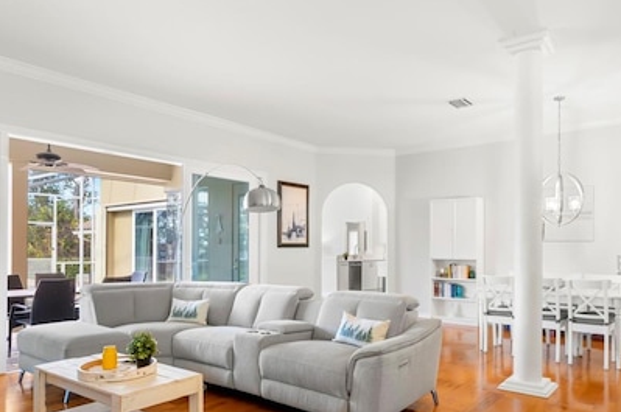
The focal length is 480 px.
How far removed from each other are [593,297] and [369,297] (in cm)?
255

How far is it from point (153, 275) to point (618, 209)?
7534 millimetres

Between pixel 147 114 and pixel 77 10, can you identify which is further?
pixel 147 114

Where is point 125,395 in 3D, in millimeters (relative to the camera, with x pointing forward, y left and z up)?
(2485, 958, -990)

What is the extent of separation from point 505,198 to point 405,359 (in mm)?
4649

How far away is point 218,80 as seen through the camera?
512 cm

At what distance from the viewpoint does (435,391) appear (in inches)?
141

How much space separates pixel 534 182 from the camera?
392 centimetres

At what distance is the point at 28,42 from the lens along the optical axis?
14.1 feet

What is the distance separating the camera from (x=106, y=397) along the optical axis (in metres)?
2.59

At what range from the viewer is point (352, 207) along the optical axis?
10.9 metres

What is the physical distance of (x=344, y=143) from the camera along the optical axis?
311 inches

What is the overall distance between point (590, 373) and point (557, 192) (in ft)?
6.96

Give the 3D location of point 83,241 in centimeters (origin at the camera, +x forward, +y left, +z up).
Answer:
(1041, 476, -79)

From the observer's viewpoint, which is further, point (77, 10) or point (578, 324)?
point (578, 324)

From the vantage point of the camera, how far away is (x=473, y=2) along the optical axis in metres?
3.46

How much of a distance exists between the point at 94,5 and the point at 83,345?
2554 mm

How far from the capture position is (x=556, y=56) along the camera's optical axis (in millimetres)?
4329

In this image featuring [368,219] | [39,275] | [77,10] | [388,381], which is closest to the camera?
[388,381]

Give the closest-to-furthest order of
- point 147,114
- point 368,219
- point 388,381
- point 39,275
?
1. point 388,381
2. point 147,114
3. point 39,275
4. point 368,219

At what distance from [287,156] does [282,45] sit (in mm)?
3395

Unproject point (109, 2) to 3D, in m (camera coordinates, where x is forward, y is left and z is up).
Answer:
(3.60, 1.39, 1.41)

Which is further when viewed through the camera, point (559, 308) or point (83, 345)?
point (559, 308)
